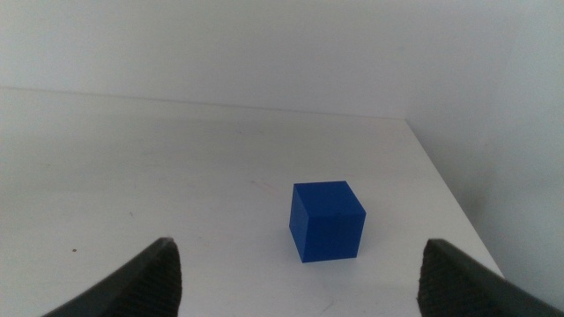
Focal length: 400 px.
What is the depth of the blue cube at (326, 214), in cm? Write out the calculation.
True size: about 6.9 cm
Edges: (325, 182), (329, 260)
Apparent size = sqrt((329 - 325)^2 + (260 - 182)^2) = 78 px
Distance from the camera = focal length * true size / apparent size = 400 * 6.9 / 78 = 35.4 cm
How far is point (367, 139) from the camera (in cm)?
58.9
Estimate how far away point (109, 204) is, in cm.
39.2
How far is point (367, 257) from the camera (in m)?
0.364
